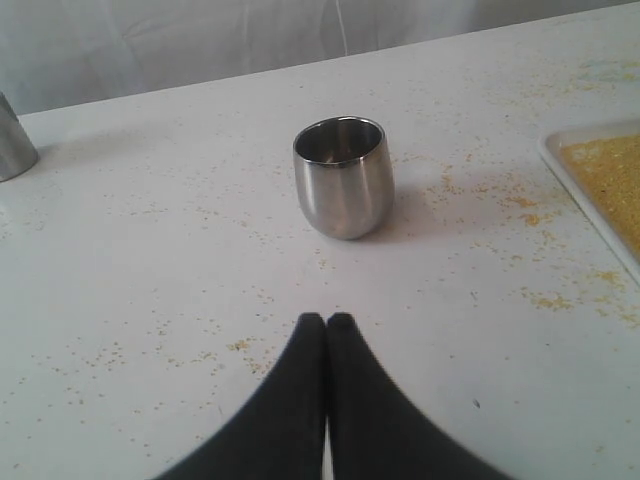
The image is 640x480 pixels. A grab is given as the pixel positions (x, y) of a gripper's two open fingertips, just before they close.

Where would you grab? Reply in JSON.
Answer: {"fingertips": [[284, 183], [404, 165]]}

